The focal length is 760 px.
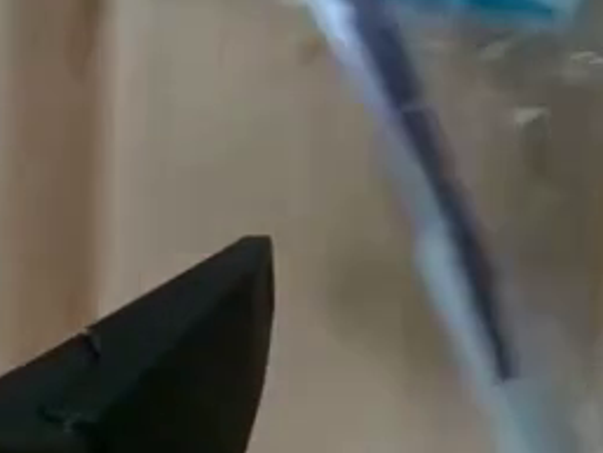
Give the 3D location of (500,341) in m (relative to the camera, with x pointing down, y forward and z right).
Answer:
(0.018, 0.119, 0.032)

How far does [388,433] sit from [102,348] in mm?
64

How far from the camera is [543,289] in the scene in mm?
117

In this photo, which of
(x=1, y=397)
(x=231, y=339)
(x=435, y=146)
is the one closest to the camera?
(x=1, y=397)

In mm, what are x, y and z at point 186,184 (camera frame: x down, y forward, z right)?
(-7, 123, -18)

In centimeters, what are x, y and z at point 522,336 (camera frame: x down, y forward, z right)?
(1.7, 11.9, 3.5)

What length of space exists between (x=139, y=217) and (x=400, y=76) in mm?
47

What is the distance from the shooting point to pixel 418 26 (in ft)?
0.362

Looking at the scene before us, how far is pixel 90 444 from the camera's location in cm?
6.2

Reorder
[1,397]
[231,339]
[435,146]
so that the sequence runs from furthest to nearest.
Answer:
[435,146] > [231,339] > [1,397]

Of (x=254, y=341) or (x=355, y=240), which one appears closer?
(x=254, y=341)

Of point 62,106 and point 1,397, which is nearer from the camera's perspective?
point 1,397

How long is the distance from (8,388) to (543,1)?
8.2cm

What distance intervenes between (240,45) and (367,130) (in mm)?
23

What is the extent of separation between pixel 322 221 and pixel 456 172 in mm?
23

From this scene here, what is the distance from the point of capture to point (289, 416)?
0.422 feet

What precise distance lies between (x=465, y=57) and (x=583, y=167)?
25 millimetres

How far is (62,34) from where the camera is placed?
12.1 cm

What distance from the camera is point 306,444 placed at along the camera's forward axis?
12.9 centimetres

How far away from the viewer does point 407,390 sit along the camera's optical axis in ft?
0.409

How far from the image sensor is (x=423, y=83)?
4.39 inches

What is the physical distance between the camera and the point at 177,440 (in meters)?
0.078

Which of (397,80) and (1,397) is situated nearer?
(1,397)
